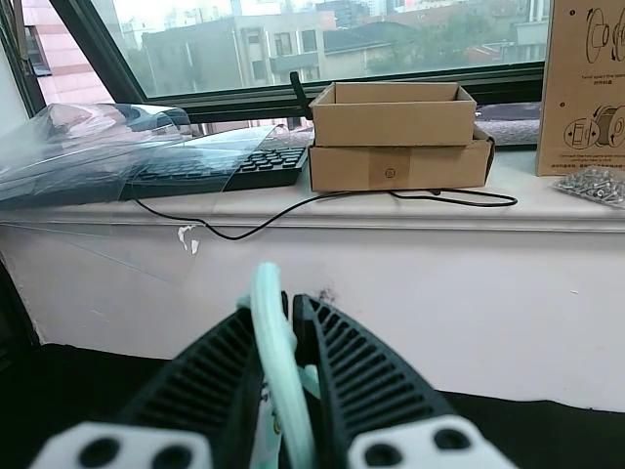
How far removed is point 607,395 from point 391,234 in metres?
0.292

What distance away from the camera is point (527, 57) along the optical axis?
698 millimetres

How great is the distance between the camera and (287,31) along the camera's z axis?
0.783m

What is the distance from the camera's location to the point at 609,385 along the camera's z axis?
0.472 metres

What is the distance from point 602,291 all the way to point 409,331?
203mm

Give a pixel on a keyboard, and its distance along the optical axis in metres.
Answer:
(225,166), 0.544 metres

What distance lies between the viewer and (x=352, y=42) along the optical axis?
0.763 m

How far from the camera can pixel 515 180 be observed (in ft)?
1.515

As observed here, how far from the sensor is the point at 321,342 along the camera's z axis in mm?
106

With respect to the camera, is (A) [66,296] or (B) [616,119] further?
(A) [66,296]

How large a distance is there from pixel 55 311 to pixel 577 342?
743 millimetres

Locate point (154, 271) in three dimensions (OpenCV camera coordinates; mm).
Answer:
(-212, 60, 615)

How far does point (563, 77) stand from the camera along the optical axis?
407 millimetres

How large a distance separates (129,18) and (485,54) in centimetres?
65.3

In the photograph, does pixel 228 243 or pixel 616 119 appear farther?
pixel 228 243

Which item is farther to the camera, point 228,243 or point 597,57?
point 228,243

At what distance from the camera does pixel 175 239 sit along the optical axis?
0.573 metres

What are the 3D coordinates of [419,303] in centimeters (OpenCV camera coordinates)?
(12.8, 8.7, 51.1)
